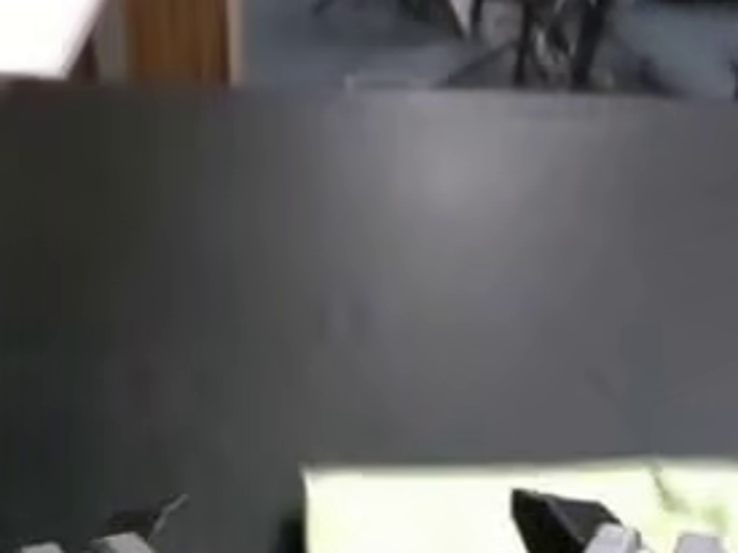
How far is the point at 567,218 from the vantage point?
1.640 ft

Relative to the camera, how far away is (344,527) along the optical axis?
0.982 feet

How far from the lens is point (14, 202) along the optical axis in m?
0.473

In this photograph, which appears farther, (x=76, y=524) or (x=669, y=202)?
(x=669, y=202)

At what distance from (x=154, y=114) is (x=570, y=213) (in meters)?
0.273

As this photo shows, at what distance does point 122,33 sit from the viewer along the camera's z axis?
115.2 centimetres

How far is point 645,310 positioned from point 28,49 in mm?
509

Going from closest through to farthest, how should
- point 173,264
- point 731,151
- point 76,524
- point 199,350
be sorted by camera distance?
point 76,524, point 199,350, point 173,264, point 731,151

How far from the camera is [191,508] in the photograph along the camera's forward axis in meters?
0.307

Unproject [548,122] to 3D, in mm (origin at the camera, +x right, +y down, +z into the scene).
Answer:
(120, -103, 603)

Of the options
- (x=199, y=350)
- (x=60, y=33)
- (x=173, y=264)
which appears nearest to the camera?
(x=199, y=350)

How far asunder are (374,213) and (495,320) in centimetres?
10.7

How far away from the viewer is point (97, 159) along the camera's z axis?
20.50 inches

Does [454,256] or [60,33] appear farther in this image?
[60,33]

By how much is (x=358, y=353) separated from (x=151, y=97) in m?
0.296

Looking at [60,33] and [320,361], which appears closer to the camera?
[320,361]

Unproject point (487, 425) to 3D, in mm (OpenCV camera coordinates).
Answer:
(47, 60, 356)

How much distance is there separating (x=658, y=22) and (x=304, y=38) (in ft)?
4.532

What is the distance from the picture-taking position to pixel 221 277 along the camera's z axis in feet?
1.405

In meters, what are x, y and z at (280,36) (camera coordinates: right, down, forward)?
(-0.310, -0.826, 3.059)

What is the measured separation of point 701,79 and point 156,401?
2958 mm

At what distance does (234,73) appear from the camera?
1.080m

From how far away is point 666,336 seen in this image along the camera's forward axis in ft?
1.367
